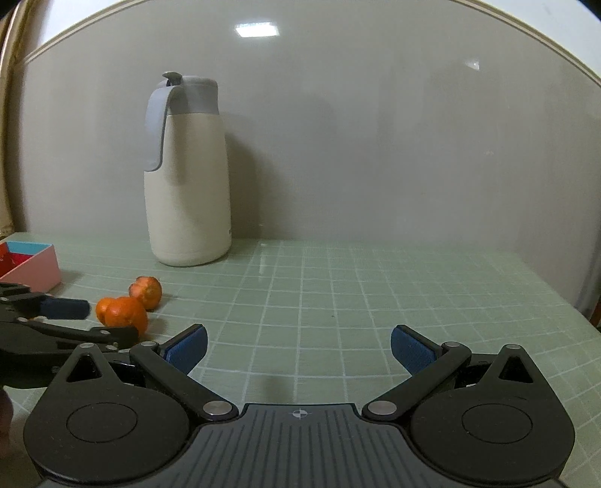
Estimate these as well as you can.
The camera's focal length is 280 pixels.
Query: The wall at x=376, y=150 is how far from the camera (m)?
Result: Looks like 0.442 metres.
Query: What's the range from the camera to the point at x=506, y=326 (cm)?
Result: Close to 25.4 centimetres.
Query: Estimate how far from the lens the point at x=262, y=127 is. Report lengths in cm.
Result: Around 44.0 centimetres.
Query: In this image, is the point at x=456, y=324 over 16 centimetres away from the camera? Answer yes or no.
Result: Yes.
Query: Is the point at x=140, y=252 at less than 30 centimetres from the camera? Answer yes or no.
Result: No.
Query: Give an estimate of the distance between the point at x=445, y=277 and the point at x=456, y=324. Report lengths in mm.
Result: Estimated: 121 millimetres.
